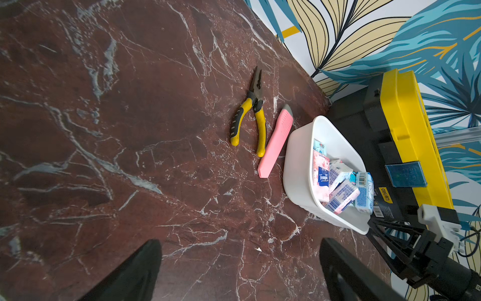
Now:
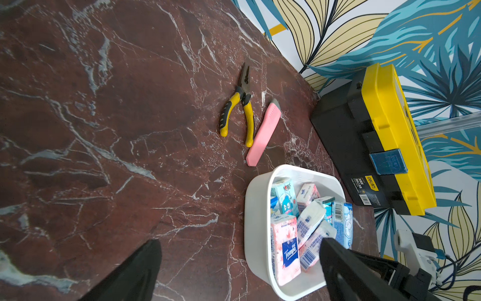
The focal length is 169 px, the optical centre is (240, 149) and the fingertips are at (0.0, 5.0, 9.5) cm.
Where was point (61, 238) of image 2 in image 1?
[56, 263]
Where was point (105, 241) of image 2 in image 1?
[106, 264]
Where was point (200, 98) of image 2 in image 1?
[211, 105]
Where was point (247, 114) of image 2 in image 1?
[258, 121]
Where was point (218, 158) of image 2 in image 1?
[228, 169]
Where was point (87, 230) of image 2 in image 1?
[86, 253]
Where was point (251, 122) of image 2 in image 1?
[263, 130]
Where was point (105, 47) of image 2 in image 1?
[111, 49]
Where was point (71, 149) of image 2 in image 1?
[70, 162]
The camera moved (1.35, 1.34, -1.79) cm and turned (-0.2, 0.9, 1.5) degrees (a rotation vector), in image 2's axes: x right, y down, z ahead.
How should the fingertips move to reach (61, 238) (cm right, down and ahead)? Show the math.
Match in image 1: (56, 263)
Lens distortion: small
Without the rotation = (56, 263) rotated by (0.2, -0.9, -1.5) degrees = (54, 269)
Parallax in y = 269 − 238 = 31 px
Pixels from centre = 269 − 149 = 120 px
Depth = (focal length × move down − pixels from centre × move ahead) / parallax = (169 × 1.34 − 120 × (-1.79)) / 31 = (226.46 − (-214.8)) / 31 = 441.26 / 31 = 14.2 cm
Right of the camera ≈ -15.1 cm
Down from the camera ≈ 7.0 cm
From the fingertips = (right, down, depth) − fingertips = (-15.1, 7.0, 14.2) − (0.0, 5.0, 9.5) = (-15.1, 2.0, 4.7) cm
Between the fingers? no
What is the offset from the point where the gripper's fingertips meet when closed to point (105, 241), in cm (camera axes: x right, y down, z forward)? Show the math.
Match in image 1: (106, 264)
Lens distortion: small
Without the rotation = (106, 264) rotated by (0.2, -0.9, -1.5) degrees = (105, 268)
Parallax in y = 268 − 241 = 27 px
Pixels from centre = 268 − 149 = 119 px
Depth = (focal length × move down − pixels from centre × move ahead) / parallax = (169 × 1.34 − 119 × (-1.79)) / 27 = (226.46 − (-213.01)) / 27 = 439.47 / 27 = 16.3 cm
Right of the camera ≈ -13.1 cm
Down from the camera ≈ 8.3 cm
From the fingertips = (right, down, depth) − fingertips = (-13.1, 8.3, 16.3) − (0.0, 5.0, 9.5) = (-13.1, 3.3, 6.8) cm
Between the fingers? no
